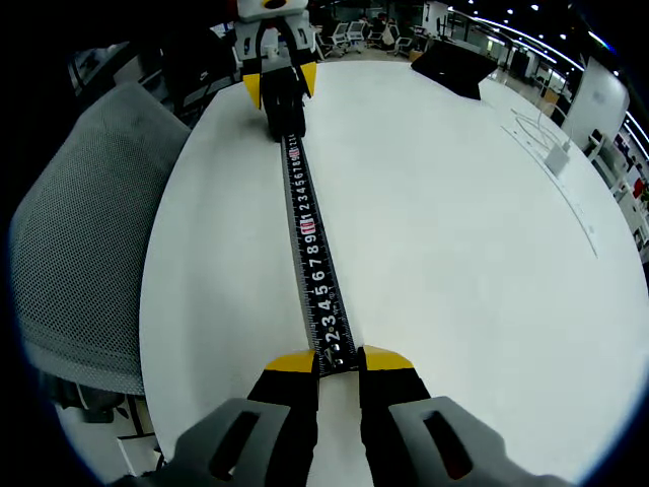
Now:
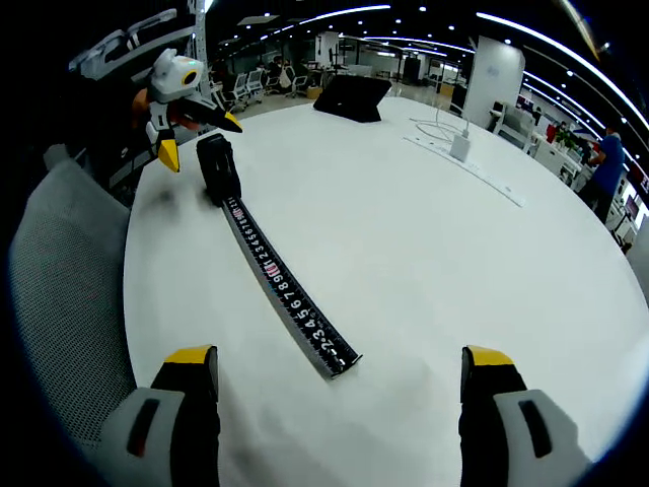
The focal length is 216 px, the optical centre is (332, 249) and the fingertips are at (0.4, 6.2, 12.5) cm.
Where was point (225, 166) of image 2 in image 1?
[288, 102]
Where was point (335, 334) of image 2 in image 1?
[345, 328]
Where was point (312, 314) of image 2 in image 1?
[331, 294]
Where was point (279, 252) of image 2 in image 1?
[321, 208]
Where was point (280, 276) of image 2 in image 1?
[313, 236]
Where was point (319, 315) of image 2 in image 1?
[339, 299]
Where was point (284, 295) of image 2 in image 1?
[309, 261]
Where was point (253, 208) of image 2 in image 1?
[317, 154]
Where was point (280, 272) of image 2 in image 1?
[315, 232]
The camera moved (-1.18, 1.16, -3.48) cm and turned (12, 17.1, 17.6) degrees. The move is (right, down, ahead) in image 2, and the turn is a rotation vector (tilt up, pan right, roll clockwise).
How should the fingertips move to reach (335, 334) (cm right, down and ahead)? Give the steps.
Same point in image 1: (345, 328)
Lens distortion: small
With the camera's turn undone = (345, 328) rotated by (-12, -17.1, -17.6) degrees = (312, 387)
Disparity in y = 387 − 334 = 53 px
Pixels from centre = 387 − 249 = 138 px
Depth = (focal length × move down − pixels from centre × move ahead) ÷ disparity = (216 × 1.16 − 138 × (-3.48)) ÷ 53 = (250.56 − (-480.24)) ÷ 53 = 730.8 ÷ 53 = 13.8 cm
Right of the camera ≈ 0.2 cm
Down from the camera ≈ 5.7 cm
From the fingertips = (right, down, depth) − fingertips = (0.2, 5.7, 13.8) − (0.4, 6.2, 12.5) = (-0.2, -0.5, 1.3) cm
Would closing now pinch that exact spot? maybe
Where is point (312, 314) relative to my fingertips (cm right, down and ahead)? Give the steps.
Same point in image 1: (331, 294)
Lens distortion: small
With the camera's turn undone = (331, 294) rotated by (-12, -17.1, -17.6) degrees = (286, 355)
Disparity in y = 355 − 314 = 41 px
Pixels from centre = 355 − 249 = 106 px
Depth = (focal length × move down − pixels from centre × move ahead) ÷ disparity = (216 × 1.16 − 106 × (-3.48)) ÷ 41 = (250.56 − (-368.88)) ÷ 41 = 619.44 ÷ 41 = 15.1 cm
Right of the camera ≈ -1.4 cm
Down from the camera ≈ 4.7 cm
From the fingertips = (right, down, depth) − fingertips = (-1.4, 4.7, 15.1) − (0.4, 6.2, 12.5) = (-1.8, -1.5, 2.6) cm
Would closing now pinch that exact spot? no
